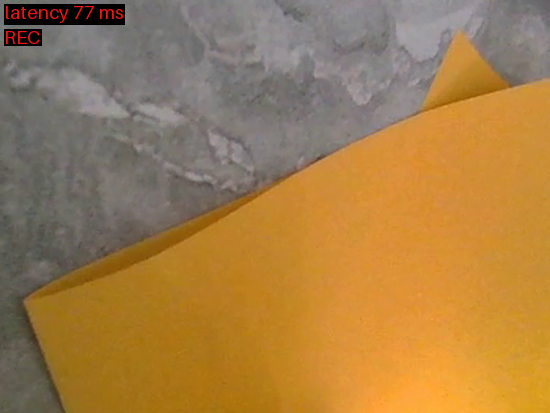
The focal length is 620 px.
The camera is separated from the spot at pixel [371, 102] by 8.5cm.
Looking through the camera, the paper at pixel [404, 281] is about 9.2cm away.
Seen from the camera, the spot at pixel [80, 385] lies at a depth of 6.5cm.
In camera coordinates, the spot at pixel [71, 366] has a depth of 6.4cm.
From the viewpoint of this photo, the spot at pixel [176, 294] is 7.0cm away.
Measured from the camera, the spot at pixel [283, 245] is 7.8cm away.
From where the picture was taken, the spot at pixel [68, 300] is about 6.2cm away.
